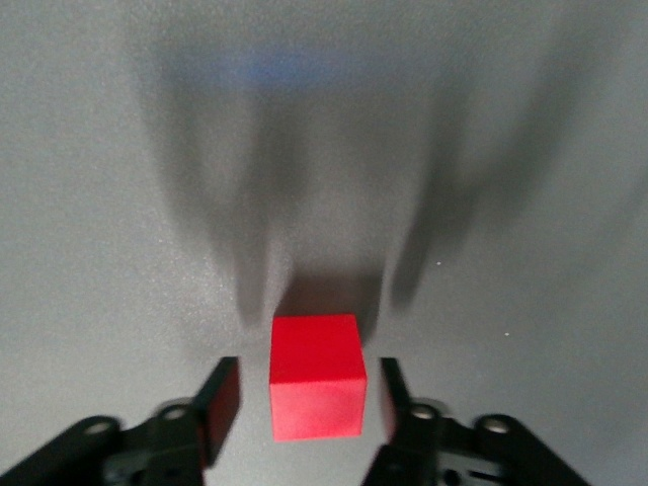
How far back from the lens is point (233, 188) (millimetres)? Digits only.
138
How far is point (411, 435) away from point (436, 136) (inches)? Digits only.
3.7
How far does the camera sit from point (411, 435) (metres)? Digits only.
0.102
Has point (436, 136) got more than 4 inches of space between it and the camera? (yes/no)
Yes.
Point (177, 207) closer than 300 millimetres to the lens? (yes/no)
Yes.
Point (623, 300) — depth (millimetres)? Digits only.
183
